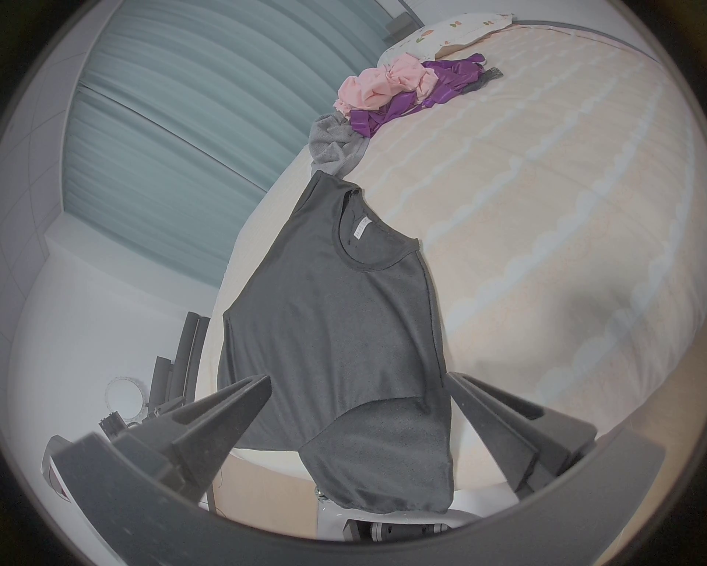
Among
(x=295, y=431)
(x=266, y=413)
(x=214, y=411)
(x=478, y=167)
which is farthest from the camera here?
(x=266, y=413)

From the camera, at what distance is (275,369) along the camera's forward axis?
271 mm

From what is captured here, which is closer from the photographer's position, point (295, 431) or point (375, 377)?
point (375, 377)

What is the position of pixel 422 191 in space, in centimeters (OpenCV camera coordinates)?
(8.4, -10.9, 20.7)

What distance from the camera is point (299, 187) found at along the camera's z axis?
0.60 m

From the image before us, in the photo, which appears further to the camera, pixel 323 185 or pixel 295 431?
pixel 323 185

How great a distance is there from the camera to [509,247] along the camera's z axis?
4.80 inches

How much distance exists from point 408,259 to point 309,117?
5.150 ft

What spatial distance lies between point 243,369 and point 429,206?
45.1 centimetres

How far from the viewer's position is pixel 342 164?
350 mm

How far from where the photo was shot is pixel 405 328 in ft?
0.52

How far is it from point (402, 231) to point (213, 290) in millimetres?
2860

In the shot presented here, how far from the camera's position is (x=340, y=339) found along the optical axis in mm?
207

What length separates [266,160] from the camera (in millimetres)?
1306

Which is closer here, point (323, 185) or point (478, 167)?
point (478, 167)

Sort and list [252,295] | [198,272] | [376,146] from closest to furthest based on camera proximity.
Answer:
[376,146] → [252,295] → [198,272]

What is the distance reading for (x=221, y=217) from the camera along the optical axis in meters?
1.58

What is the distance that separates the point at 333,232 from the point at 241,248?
91.3 centimetres

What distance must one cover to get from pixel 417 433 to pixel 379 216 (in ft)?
0.78

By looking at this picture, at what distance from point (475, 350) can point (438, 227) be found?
0.12 metres

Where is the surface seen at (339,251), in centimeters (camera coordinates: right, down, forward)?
(-1.9, -4.4, 26.8)

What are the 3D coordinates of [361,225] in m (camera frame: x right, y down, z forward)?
(0.012, -0.079, 0.256)

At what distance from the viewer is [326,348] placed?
0.22m
